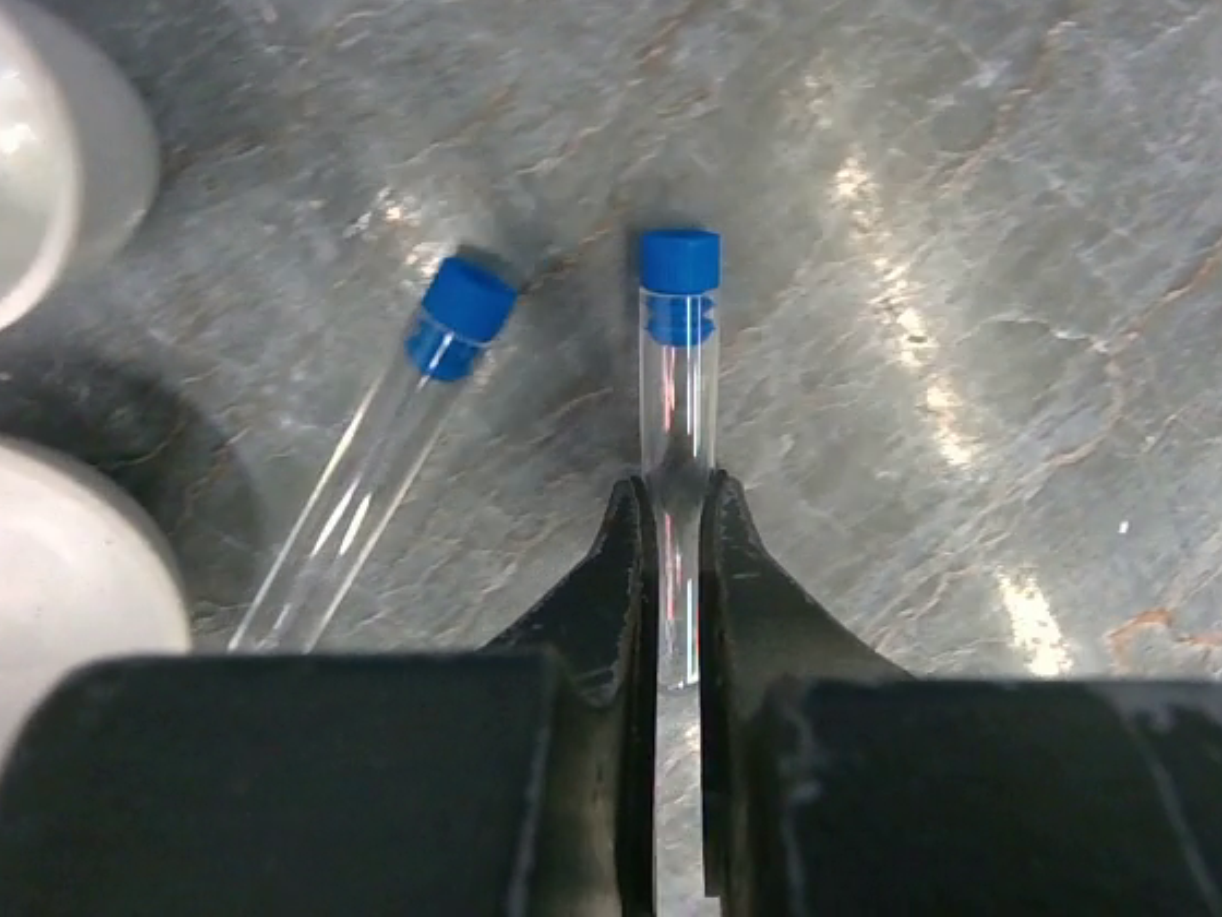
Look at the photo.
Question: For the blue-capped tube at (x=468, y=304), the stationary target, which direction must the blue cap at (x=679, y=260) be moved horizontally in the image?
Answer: left

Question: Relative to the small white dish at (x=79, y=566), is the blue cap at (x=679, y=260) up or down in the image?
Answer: up

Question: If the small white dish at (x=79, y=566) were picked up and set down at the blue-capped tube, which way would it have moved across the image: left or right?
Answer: right

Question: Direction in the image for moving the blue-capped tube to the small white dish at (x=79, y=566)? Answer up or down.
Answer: down

